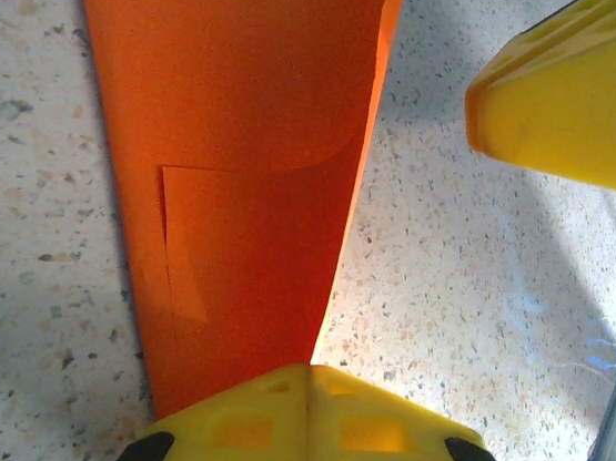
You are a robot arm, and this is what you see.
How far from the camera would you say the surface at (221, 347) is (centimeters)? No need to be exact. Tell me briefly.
10 cm or so.

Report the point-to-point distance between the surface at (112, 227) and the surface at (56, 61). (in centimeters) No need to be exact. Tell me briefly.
Just about 4 cm.

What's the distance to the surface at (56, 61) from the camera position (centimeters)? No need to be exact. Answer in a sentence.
I'd say 9 cm.

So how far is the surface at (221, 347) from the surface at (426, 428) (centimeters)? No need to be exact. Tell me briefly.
Looks like 5 cm.

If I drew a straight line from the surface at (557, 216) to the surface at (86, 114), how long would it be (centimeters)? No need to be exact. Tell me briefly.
Around 27 cm, point to point.

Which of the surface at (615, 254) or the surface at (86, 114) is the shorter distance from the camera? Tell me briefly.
The surface at (86, 114), it seems.

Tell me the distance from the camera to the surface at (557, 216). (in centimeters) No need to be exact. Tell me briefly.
27 cm.

